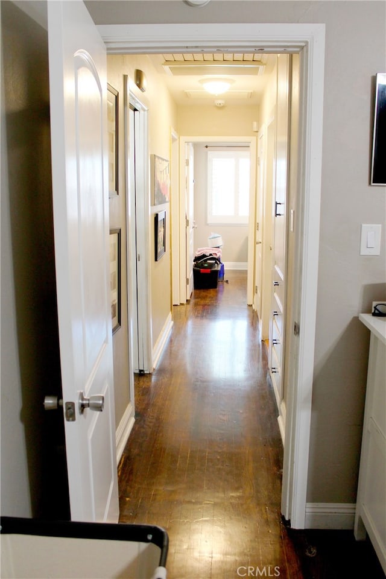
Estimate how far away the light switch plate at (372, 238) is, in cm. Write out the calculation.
Edges: (371, 224), (369, 255)
True span ≈ 12.5 cm
Apparent span = √((371 − 369)² + (255 − 224)²) = 31 px
Focal length ≈ 490 px
Depth = focal length × true span ÷ apparent span = 490 × 12.5 ÷ 31 = 197.6 cm
